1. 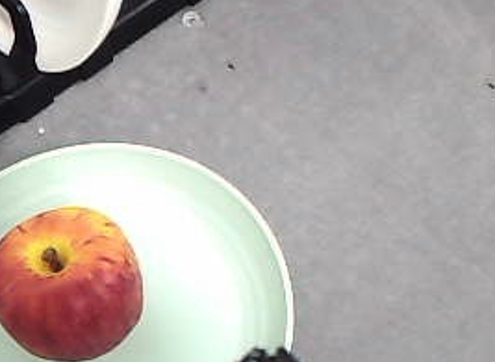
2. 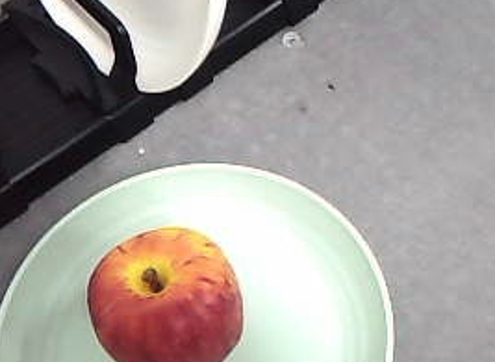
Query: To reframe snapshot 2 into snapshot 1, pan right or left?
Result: Right
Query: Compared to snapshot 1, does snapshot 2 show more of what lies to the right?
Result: No
